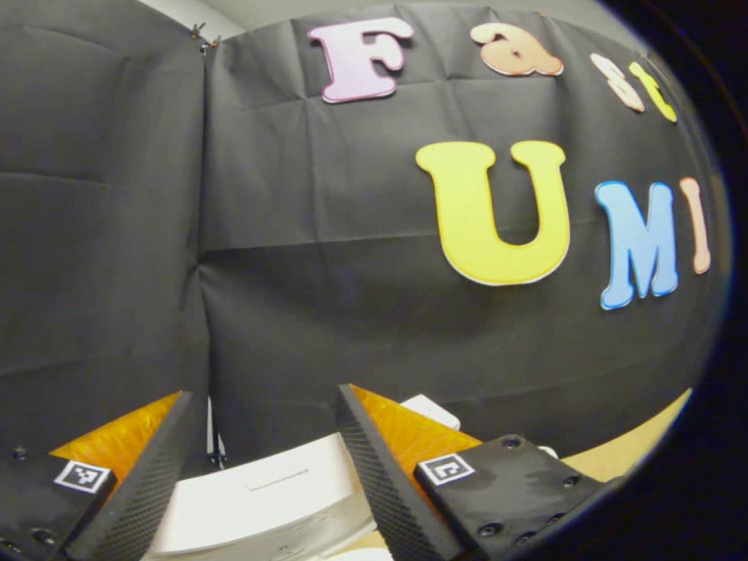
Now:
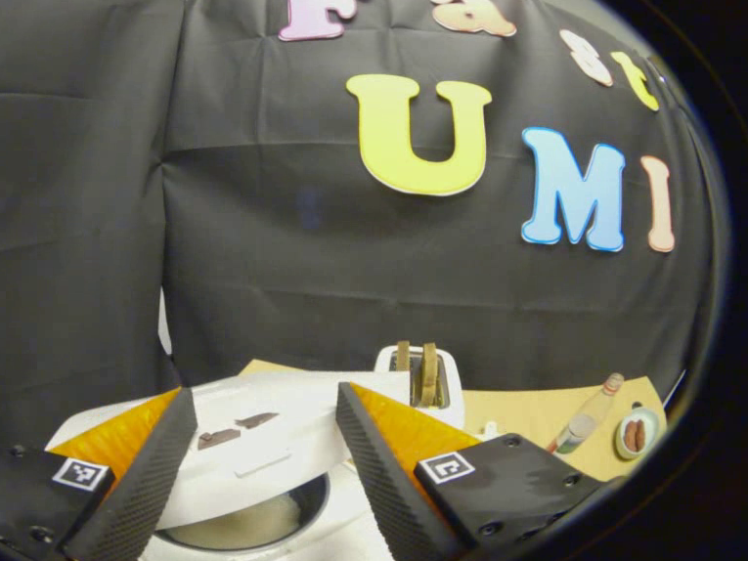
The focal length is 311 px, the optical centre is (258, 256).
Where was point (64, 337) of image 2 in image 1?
hidden
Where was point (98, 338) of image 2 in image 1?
hidden
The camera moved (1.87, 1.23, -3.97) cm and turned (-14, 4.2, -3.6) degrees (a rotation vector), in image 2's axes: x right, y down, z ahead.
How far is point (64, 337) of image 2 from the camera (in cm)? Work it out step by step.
In image 1: hidden, so can't triangulate
Depth by eye ≈ 57.4 cm
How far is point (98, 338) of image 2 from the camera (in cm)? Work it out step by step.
In image 1: hidden, so can't triangulate
Depth by eye ≈ 65.4 cm
